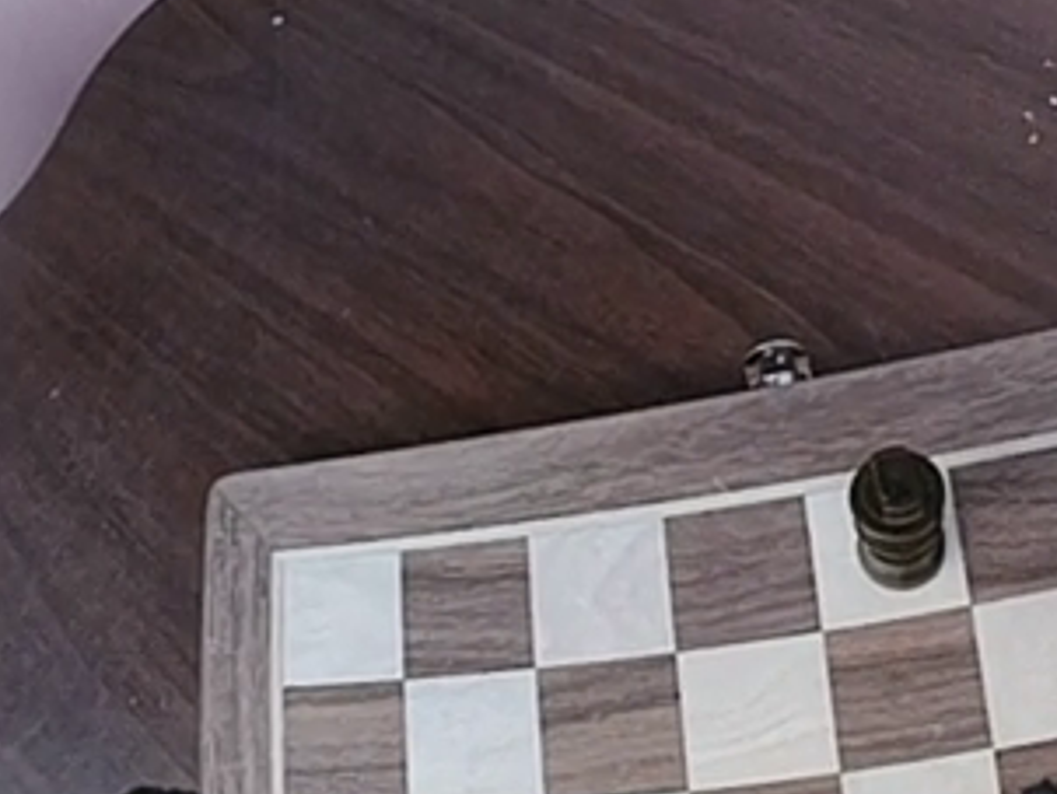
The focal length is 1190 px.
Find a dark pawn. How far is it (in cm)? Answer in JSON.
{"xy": [897, 491], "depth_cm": 18.7}
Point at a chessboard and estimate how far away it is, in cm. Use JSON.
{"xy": [593, 778], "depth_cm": 22.6}
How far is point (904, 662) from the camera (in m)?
0.221
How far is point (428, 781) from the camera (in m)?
0.235
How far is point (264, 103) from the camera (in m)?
0.372
